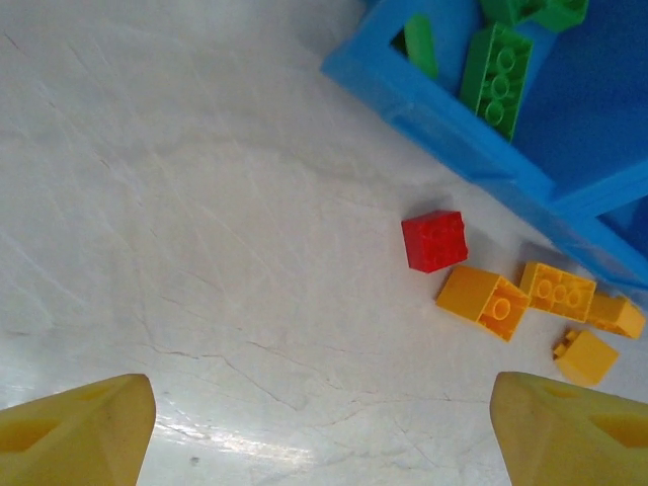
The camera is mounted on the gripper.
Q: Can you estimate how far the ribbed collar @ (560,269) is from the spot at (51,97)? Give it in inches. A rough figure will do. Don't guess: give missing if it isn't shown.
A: missing
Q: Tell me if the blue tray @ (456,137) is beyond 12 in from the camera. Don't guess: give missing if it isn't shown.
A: No
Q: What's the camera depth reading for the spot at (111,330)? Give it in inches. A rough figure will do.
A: 8 in
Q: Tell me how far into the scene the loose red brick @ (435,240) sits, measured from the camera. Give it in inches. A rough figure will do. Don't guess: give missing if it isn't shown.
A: 9 in
